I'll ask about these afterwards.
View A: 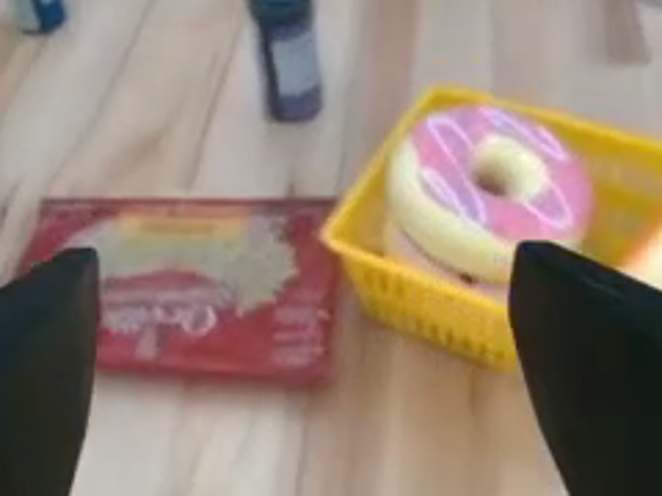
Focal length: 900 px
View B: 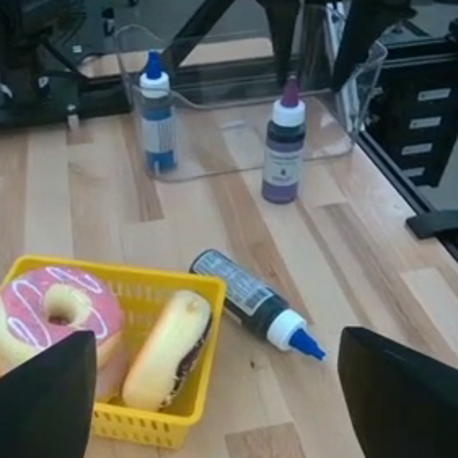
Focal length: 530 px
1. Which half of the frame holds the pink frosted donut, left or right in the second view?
Left.
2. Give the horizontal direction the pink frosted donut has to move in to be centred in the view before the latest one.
Left.
